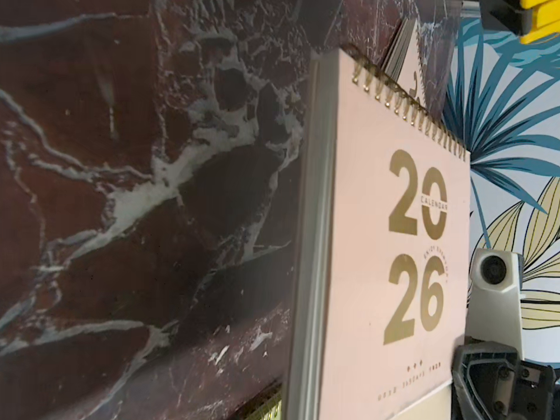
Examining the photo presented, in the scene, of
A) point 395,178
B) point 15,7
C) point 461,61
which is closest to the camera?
point 15,7

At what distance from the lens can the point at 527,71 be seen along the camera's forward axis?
2.019 ft

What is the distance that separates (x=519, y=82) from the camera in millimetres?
624

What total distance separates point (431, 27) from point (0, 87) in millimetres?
482

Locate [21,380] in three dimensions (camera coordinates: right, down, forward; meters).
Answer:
(-0.085, 0.055, 0.162)

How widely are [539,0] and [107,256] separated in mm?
224

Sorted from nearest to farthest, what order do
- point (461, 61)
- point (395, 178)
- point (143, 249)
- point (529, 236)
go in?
point (395, 178) → point (143, 249) → point (529, 236) → point (461, 61)

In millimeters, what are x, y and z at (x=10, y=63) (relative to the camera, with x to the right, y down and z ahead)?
(-76, -41, 139)

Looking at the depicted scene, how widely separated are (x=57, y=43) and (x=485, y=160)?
0.679m

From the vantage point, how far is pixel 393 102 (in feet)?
0.526

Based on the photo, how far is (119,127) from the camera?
6.71 inches

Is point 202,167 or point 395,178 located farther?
point 202,167

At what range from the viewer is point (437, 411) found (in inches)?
8.82

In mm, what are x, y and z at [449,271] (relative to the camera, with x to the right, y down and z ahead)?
(98, 33, 211)

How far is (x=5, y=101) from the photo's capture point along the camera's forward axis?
14.0cm

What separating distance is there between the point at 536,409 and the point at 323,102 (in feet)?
0.874

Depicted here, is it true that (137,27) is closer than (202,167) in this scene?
Yes

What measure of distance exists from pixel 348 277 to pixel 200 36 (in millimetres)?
125

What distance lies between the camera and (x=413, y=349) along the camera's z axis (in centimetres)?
17.9

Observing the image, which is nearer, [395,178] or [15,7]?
[15,7]

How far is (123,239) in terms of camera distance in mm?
183

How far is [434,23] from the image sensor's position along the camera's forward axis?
492mm
